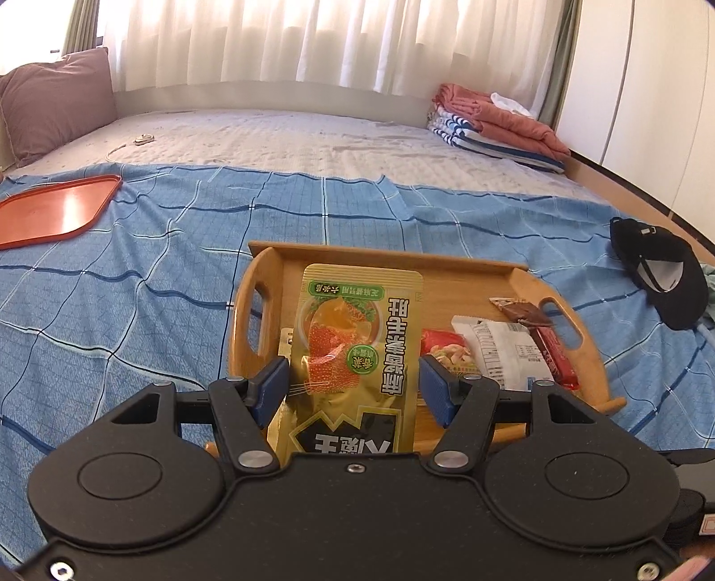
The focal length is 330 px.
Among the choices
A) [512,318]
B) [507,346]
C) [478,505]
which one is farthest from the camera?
[512,318]

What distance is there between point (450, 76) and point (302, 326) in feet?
5.376

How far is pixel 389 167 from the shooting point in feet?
2.666

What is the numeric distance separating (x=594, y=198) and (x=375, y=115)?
1.024 meters

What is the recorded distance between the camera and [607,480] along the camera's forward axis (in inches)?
1.67

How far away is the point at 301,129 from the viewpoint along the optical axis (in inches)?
41.60

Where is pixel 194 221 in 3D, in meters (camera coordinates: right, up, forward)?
(-0.229, 0.085, 0.429)

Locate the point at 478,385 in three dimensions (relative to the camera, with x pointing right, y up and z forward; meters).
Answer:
(0.038, -0.032, 0.094)

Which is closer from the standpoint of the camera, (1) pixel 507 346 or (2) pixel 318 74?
(1) pixel 507 346

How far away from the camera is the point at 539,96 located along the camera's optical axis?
139.3 centimetres

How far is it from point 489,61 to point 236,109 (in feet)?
4.087

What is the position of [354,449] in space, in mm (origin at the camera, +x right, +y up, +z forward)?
(-1, -71, 128)

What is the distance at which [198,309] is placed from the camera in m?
0.295

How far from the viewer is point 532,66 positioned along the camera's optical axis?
4.256 ft

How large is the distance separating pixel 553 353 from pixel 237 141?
88.8 centimetres

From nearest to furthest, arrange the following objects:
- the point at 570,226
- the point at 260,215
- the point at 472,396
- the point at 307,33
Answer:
1. the point at 472,396
2. the point at 260,215
3. the point at 570,226
4. the point at 307,33

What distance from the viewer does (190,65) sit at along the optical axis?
1.117 metres

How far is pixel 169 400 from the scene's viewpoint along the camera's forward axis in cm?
7.9

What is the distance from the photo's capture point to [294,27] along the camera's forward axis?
110.6 cm

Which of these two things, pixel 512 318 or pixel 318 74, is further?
pixel 318 74

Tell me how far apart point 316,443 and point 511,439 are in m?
0.159

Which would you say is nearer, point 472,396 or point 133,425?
point 133,425

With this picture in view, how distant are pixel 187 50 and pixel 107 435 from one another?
1.617 m
